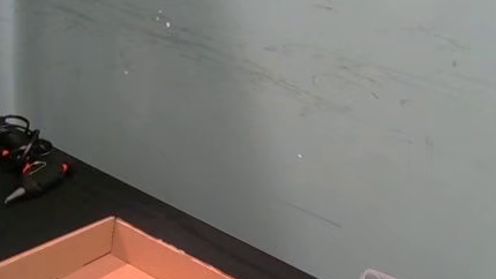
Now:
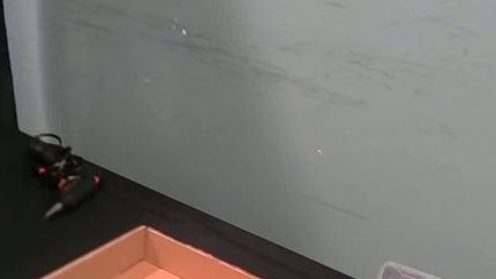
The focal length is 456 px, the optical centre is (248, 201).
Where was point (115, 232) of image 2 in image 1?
[81, 223]
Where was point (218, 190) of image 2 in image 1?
[193, 191]
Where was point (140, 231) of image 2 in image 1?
[108, 222]
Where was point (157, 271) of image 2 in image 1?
[124, 266]
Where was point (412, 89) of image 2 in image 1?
[397, 98]
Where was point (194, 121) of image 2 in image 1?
[172, 118]
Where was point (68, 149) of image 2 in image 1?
[36, 132]
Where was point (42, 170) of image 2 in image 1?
[5, 152]
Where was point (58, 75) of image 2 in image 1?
[32, 61]
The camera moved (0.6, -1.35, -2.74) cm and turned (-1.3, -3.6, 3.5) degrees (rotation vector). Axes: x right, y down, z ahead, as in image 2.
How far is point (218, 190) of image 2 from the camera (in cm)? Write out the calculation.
Match in image 1: (193, 191)
Lens distortion: small
Without the rotation = (193, 191) rotated by (1.3, 3.6, -3.5) degrees = (221, 183)
Shift in y = 183 - 190 = -7 px, too small to triangulate
Depth by eye: about 93.4 cm
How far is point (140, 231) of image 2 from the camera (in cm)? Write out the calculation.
Match in image 1: (108, 222)
Lens distortion: small
Without the rotation = (108, 222) rotated by (1.3, 3.6, -3.5) degrees = (140, 219)
Shift in y = 219 - 231 = -12 px
Pixels from centre = 219 - 201 = 18 px
Depth = (focal length * move down - pixels from centre * move ahead) / shift = (456 * (-1.35) - 18 * (-2.74)) / (-12) = (-615.6 - (-49.32)) / (-12) = -566.28 / (-12) = 47.2 cm
